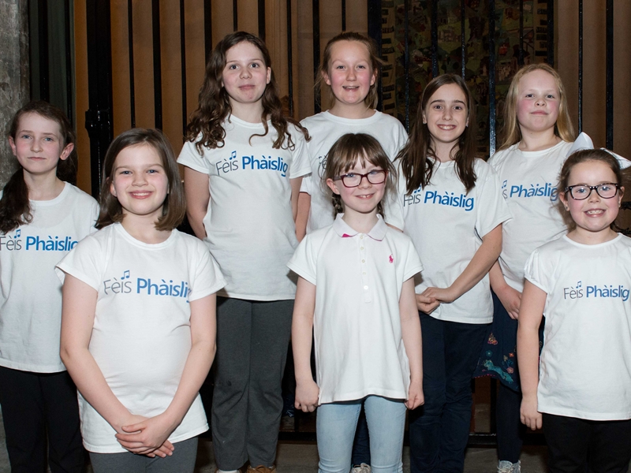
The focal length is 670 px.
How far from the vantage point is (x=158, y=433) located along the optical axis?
1843 mm

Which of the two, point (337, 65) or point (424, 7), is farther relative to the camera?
point (424, 7)

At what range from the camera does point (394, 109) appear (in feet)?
17.6

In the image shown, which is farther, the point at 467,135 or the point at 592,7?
the point at 592,7

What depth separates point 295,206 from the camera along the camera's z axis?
8.63 feet

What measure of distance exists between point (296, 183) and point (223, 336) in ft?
2.11

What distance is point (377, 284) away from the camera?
213 centimetres

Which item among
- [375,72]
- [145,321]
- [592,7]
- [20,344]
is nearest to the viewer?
[145,321]

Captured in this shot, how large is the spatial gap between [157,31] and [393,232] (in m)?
1.82

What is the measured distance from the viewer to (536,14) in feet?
16.6

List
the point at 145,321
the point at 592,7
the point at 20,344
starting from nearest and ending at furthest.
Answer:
the point at 145,321 → the point at 20,344 → the point at 592,7

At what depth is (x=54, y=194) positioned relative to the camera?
8.01ft

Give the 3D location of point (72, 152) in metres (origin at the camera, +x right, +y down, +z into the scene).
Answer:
(-0.94, -0.33, 2.61)

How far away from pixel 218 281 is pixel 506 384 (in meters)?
1.23

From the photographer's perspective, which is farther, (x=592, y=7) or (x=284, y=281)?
(x=592, y=7)

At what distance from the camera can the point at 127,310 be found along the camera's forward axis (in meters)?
1.88

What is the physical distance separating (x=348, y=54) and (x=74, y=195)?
46.5 inches

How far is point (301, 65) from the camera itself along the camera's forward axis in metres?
5.02

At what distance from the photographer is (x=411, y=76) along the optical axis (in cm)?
544

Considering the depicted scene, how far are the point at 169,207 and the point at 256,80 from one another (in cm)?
74

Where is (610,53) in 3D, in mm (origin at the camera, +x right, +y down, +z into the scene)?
(1357, -843, 3090)

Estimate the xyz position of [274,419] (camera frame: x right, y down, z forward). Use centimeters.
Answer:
(-15, 70, 255)

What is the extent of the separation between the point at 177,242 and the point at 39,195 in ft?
2.41
